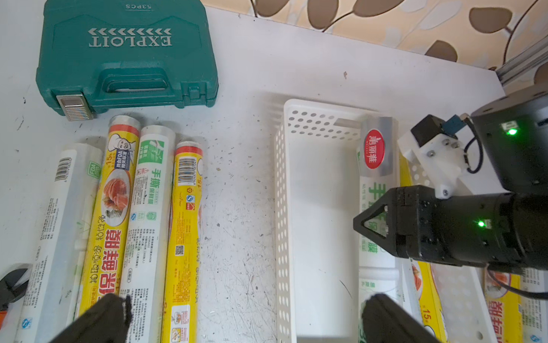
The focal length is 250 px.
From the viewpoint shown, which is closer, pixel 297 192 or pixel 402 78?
pixel 297 192

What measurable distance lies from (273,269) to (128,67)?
343mm

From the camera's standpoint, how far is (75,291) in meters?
0.251

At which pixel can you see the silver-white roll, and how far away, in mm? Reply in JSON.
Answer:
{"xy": [373, 158], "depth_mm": 340}

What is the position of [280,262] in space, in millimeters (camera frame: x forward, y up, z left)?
(325, -107, -7)

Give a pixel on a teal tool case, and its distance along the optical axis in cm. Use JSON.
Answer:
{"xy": [126, 53], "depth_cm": 34.3}

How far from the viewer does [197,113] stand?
0.407 meters

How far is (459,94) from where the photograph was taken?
0.629 metres

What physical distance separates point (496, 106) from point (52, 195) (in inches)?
17.02

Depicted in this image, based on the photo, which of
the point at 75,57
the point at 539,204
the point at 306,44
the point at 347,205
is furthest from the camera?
the point at 306,44

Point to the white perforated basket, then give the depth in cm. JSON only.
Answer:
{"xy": [320, 235], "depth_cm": 39.7}

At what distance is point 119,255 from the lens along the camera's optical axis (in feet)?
0.916

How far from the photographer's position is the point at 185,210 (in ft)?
1.013

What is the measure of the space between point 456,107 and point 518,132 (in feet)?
1.609

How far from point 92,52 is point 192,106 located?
0.156 metres

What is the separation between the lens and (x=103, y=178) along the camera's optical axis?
294mm

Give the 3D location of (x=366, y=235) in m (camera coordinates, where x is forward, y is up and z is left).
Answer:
(0.315, -0.071, -0.108)

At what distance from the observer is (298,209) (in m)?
0.402

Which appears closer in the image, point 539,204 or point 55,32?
point 539,204

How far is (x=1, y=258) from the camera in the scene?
0.861 ft
